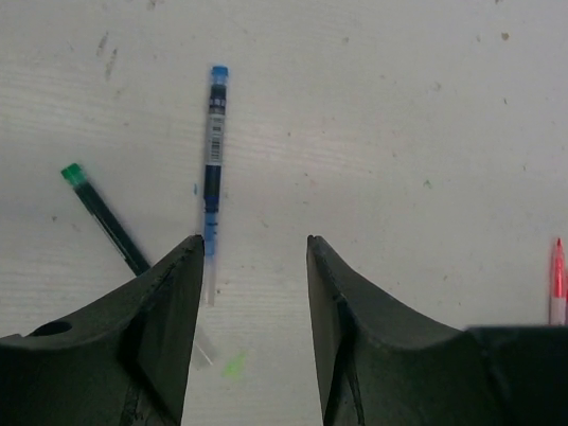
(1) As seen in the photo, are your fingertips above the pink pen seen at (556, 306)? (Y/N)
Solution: Y.
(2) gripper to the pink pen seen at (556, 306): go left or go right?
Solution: Right, that's it.
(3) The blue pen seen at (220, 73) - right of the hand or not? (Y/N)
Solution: N
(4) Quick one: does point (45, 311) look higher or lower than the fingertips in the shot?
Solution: In the shot, point (45, 311) appears lower than the fingertips.
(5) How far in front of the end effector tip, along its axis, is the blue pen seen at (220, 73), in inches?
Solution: Approximately 4.9 in.
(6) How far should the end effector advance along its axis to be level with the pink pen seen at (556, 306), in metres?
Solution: 0.053 m.
